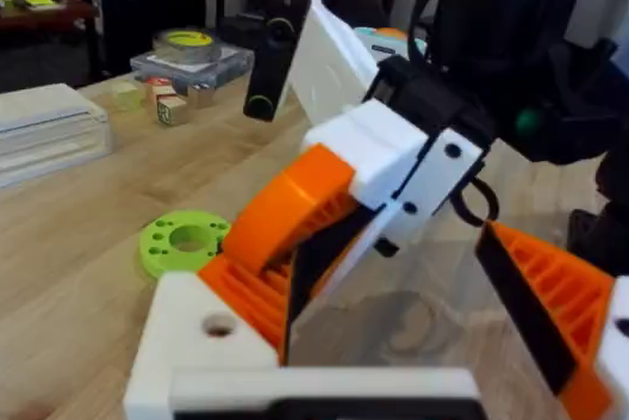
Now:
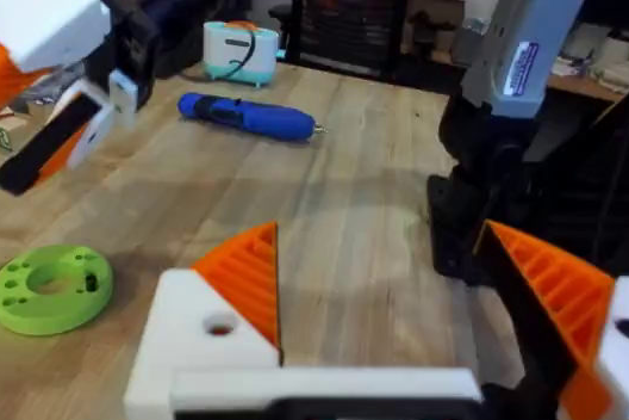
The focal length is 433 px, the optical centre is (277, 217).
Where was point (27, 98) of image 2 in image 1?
[187, 81]
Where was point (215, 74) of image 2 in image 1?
hidden
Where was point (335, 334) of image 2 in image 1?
[441, 349]
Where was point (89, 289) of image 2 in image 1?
[218, 253]
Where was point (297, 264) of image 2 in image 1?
[411, 272]
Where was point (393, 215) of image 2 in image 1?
hidden
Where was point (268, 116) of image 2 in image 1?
hidden
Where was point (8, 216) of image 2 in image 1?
[160, 180]
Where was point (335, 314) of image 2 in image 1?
[444, 329]
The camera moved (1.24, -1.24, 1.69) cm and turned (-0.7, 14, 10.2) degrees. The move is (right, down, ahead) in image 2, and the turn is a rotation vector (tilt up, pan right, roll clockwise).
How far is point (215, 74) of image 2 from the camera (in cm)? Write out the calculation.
Same point in image 1: hidden, so can't triangulate
Depth ≈ 79.8 cm
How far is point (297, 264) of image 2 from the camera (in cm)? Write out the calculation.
Same point in image 1: (411, 272)
Lens distortion: small
With the camera's turn undone = (411, 272) rotated by (0.7, -14, -10.2) degrees = (308, 250)
Disparity in y = 250 − 264 = -14 px
Pixels from centre = 250 − 217 = 33 px
Depth = (focal length × move down − pixels from centre × move ahead) / disparity = (433 × (-1.24) − 33 × 1.69) / (-14) = (-536.92 − 55.77) / (-14) = -592.69 / (-14) = 42.3 cm
